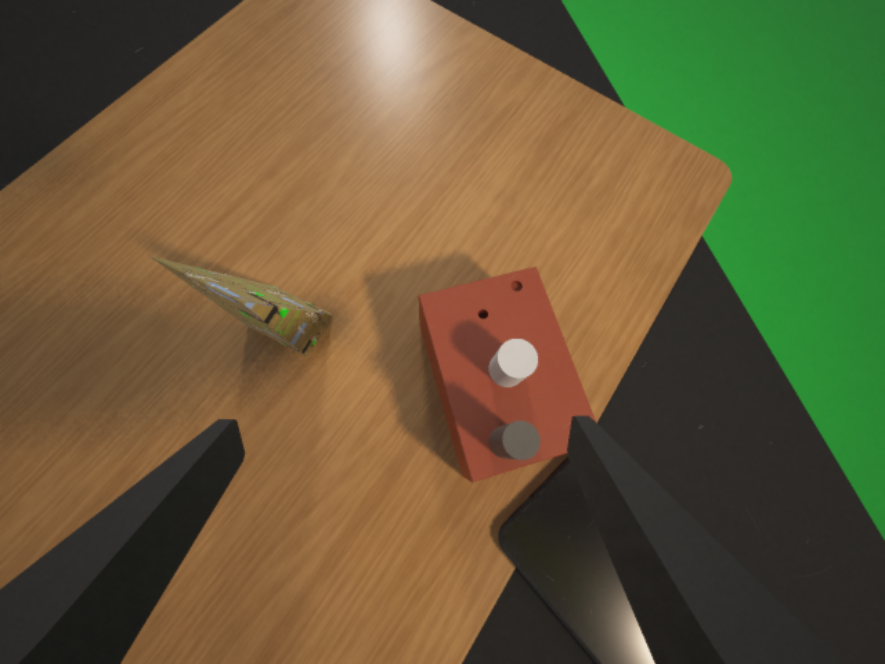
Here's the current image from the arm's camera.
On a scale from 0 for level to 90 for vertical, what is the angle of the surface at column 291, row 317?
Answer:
90 degrees.
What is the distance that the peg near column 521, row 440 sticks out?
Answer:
0.04 m.
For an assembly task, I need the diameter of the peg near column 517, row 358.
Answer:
0.02 m.
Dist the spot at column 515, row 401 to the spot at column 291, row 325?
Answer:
0.13 m.
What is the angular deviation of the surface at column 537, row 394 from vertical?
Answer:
90 degrees.
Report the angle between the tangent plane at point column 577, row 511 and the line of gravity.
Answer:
90 degrees.
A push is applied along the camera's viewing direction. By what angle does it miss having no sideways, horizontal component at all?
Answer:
17 degrees.
